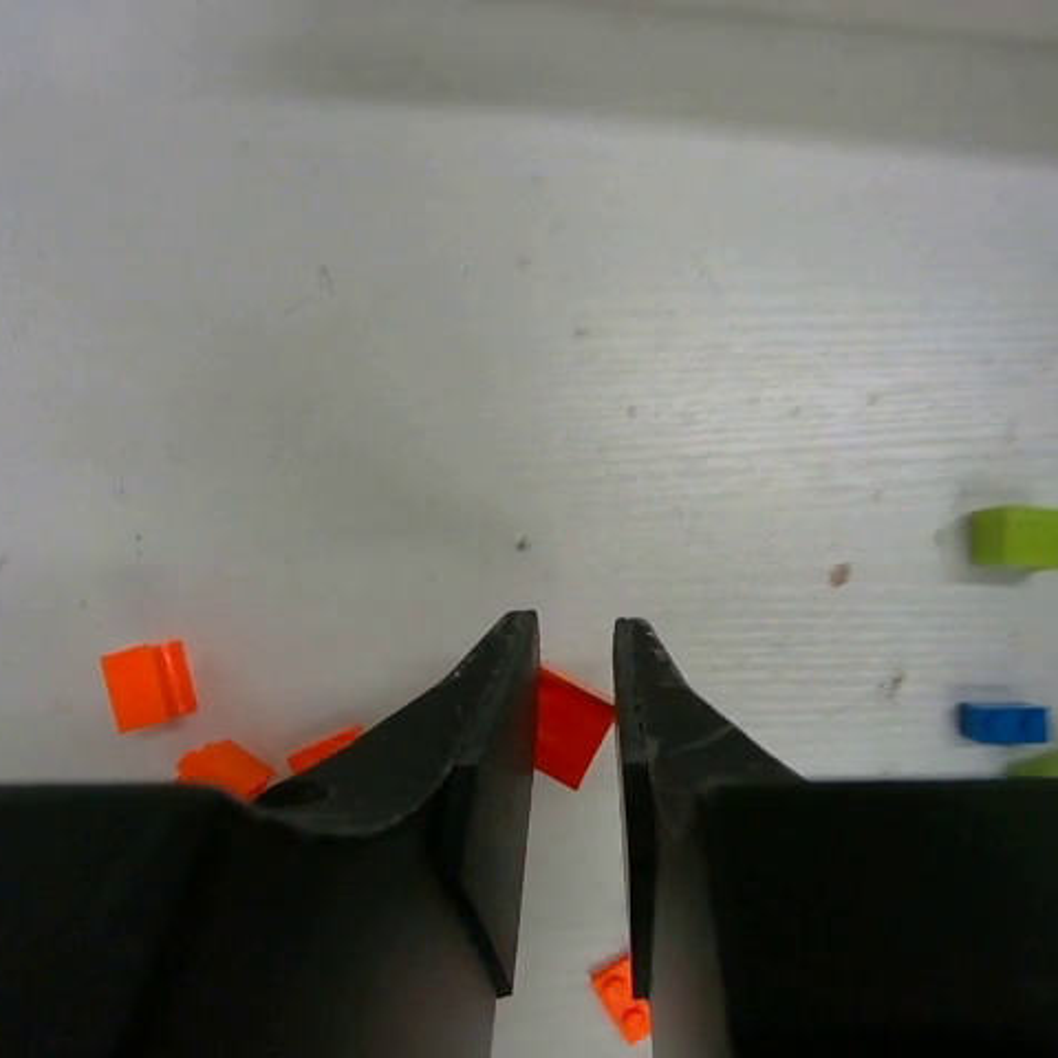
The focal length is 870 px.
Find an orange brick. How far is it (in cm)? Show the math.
Location: (146, 677)
Edge pixels: (140, 647), (159, 722)
Apparent size = √((159 − 140)² + (722 − 647)²) = 77 px
Physical size ≈ 1.5 cm
Depth = focal length × physical size / apparent size = 870 × 1.5 / 77 = 16.9 cm
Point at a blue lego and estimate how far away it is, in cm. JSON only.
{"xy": [988, 721], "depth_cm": 18.4}
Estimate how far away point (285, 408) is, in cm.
18.6
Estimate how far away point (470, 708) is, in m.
0.10
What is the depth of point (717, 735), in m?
0.09
